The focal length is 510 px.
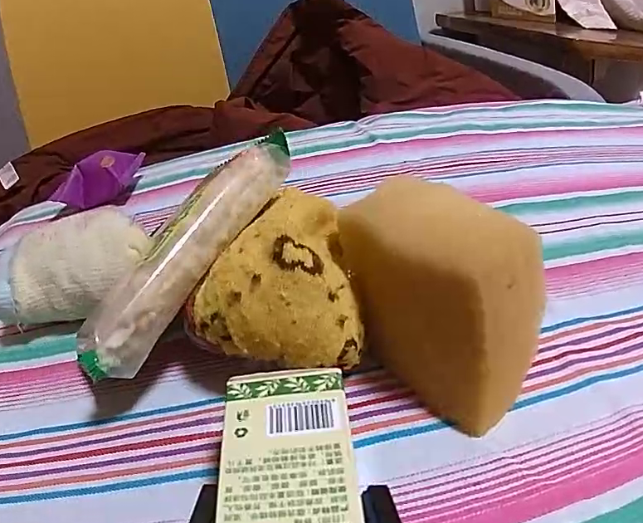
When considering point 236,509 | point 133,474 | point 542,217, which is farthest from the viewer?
point 542,217

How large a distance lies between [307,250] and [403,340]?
40 mm

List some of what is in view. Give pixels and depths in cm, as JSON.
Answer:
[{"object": "cluttered desk", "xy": [569, 33], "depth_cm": 83.1}]

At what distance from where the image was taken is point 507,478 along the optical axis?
0.413 feet

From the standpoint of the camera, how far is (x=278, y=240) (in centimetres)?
15.4

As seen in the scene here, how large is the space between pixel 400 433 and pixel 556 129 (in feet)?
1.097

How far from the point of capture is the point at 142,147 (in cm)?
81.4

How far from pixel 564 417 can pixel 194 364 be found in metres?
0.132

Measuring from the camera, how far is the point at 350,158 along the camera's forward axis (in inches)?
13.78

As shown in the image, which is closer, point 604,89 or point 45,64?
point 45,64

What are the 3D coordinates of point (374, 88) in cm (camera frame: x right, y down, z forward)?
(7.6, -24.8, 69.3)

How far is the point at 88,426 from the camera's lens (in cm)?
15.8

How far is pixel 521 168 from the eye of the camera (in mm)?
314

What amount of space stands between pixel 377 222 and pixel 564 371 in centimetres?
8.3

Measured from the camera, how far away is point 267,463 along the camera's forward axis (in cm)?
10.5

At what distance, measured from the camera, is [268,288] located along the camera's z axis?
148mm

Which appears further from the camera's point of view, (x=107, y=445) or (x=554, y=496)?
(x=107, y=445)

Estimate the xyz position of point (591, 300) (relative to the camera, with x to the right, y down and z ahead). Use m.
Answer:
(0.114, 0.012, 0.193)
